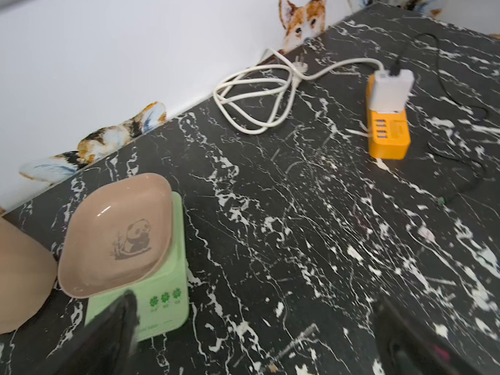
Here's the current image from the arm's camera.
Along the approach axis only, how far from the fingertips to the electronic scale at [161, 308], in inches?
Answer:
5.1
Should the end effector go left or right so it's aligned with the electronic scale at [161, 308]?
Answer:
left
